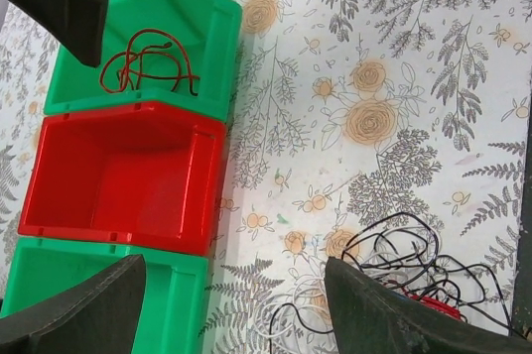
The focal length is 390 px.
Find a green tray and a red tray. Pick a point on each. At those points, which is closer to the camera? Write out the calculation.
Green tray: at (49, 266), depth ~ 38.2 cm
Red tray: at (128, 174), depth ~ 42.2 cm
Comparison: 38.2 < 42.2
Closer to the camera: green tray
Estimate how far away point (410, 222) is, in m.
0.289
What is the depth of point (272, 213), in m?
0.341
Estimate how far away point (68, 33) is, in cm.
27.2
